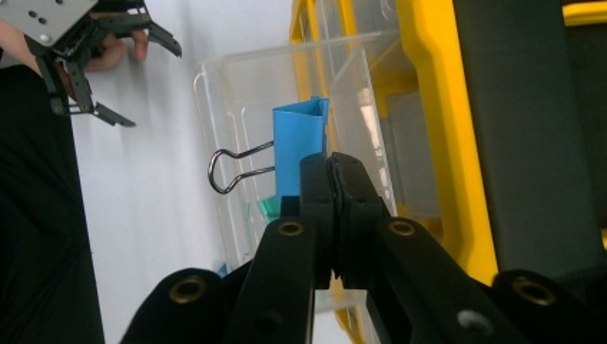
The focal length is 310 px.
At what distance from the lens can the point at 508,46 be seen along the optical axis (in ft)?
0.434

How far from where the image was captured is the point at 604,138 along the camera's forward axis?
15.1cm

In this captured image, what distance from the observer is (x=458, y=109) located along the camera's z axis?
131 mm

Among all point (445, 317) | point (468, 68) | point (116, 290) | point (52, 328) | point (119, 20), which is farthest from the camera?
point (52, 328)

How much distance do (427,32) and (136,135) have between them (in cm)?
38.5

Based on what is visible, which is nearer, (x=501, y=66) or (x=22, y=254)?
(x=501, y=66)

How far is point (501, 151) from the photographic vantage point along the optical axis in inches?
5.13

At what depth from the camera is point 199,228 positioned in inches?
16.32

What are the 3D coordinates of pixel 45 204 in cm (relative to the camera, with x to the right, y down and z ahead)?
(-36.5, 4.6, 43.7)

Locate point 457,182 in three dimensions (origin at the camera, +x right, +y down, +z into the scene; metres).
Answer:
(0.066, 0.005, 0.132)

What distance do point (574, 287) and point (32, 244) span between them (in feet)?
1.899

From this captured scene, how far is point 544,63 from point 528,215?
66 millimetres

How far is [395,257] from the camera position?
65 mm

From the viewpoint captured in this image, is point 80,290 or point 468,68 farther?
point 80,290

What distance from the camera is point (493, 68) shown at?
131mm

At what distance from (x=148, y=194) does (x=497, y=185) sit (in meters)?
0.397

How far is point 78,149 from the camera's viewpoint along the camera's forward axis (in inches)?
15.47

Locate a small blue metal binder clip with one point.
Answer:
(298, 146)
